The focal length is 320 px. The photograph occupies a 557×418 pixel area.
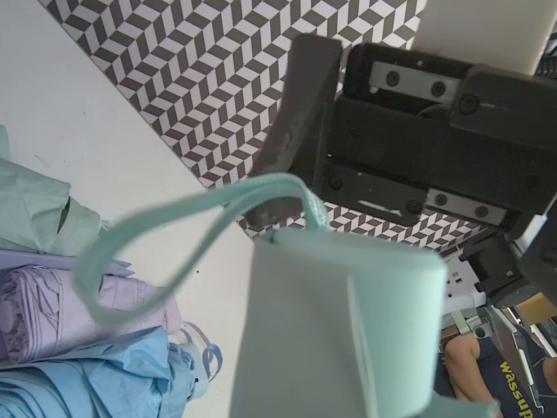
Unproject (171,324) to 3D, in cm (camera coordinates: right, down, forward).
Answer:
(-11.3, 11.9, 34.0)

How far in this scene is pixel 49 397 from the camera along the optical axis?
0.196 meters

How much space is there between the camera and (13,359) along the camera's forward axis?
0.225m

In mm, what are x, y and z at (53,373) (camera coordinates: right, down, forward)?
(-146, 101, 204)

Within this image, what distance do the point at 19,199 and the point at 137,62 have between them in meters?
0.389

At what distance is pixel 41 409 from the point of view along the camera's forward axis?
19.1cm

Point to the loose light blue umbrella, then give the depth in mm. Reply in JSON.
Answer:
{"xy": [50, 417], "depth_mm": 191}

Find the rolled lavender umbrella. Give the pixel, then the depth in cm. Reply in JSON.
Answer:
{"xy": [60, 307], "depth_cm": 24.8}

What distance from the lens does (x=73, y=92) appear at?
17.35 inches

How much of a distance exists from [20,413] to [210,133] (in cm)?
51.0

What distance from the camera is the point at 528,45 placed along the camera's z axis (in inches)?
5.05

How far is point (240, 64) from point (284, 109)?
0.499 meters

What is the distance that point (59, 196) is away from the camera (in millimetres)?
270

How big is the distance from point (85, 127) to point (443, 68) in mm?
423

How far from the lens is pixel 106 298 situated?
28.2cm

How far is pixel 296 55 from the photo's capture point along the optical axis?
129mm

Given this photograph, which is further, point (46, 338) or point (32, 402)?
point (46, 338)

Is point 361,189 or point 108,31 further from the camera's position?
point 108,31
